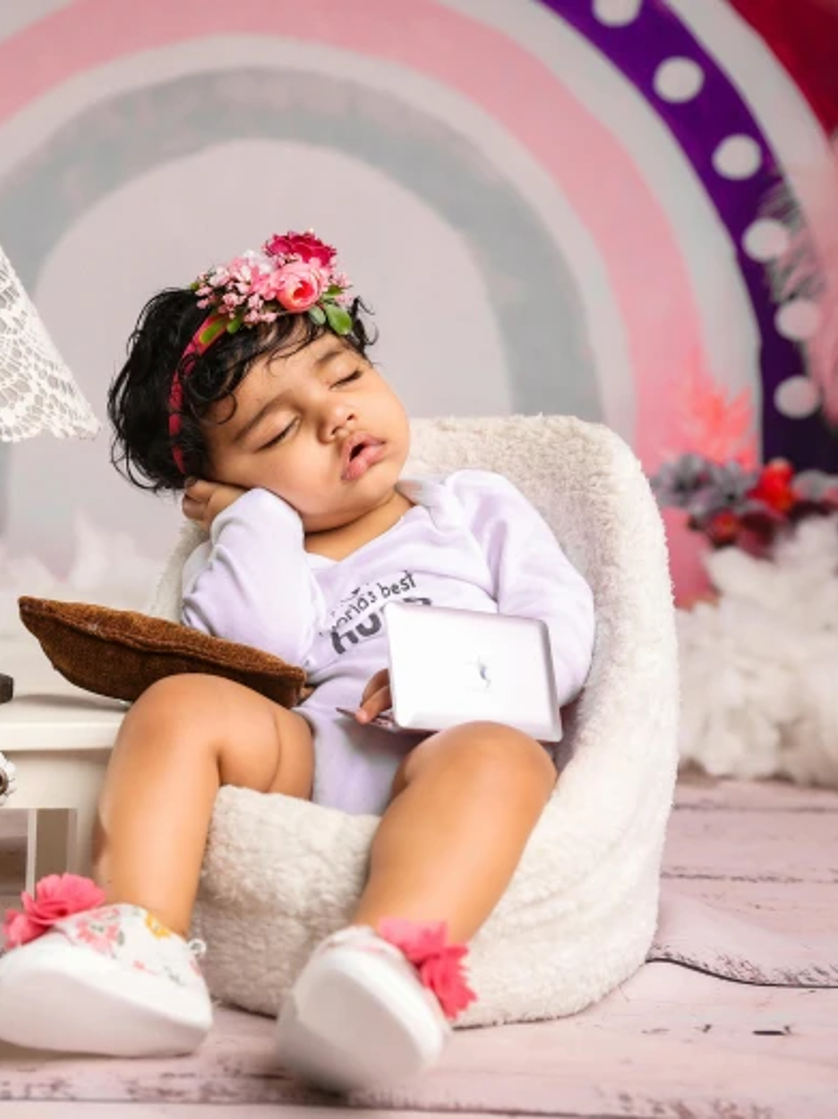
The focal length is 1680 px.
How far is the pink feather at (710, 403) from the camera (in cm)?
283.4
